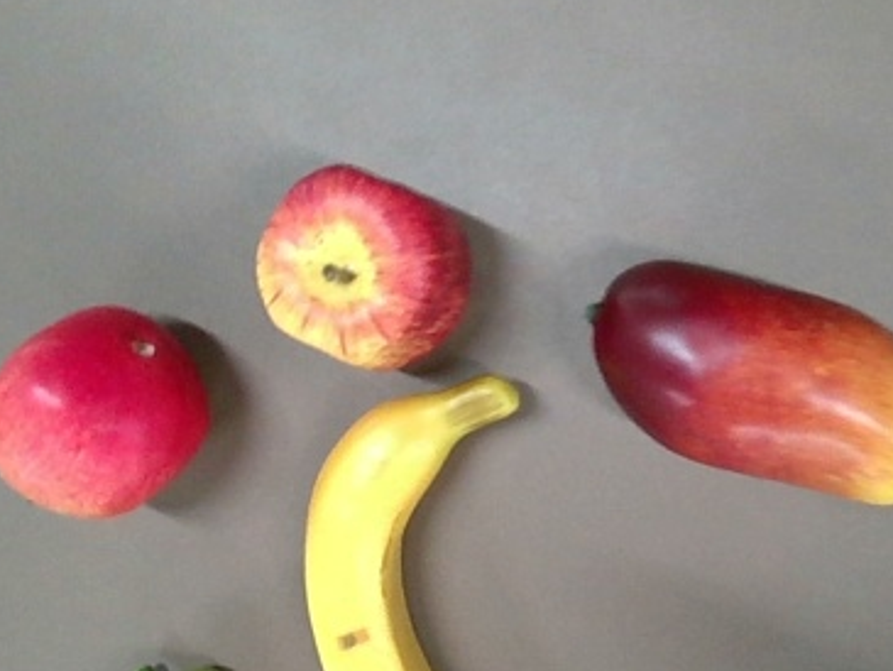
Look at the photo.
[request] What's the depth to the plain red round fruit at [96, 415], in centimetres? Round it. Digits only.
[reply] 33
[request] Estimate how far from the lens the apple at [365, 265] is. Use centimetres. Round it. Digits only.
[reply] 31
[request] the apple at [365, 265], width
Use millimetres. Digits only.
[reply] 71
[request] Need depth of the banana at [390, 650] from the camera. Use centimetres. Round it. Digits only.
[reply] 36
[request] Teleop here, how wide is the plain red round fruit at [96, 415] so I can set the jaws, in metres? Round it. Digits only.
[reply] 0.08
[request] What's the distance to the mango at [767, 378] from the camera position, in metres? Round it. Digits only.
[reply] 0.30
